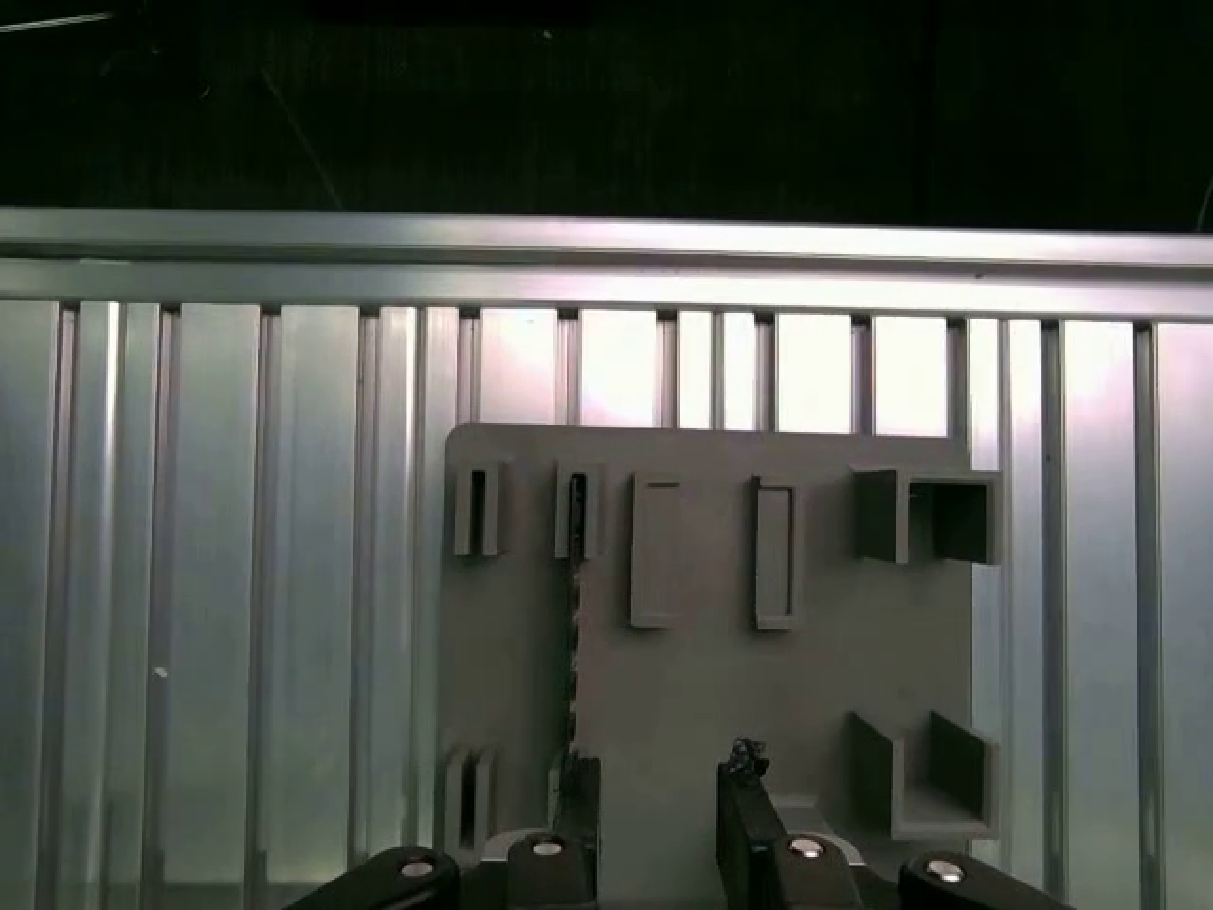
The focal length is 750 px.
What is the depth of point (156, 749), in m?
0.290
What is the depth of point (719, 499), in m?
0.292
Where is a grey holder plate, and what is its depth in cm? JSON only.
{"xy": [778, 596], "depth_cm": 28.2}
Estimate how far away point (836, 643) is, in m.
0.292
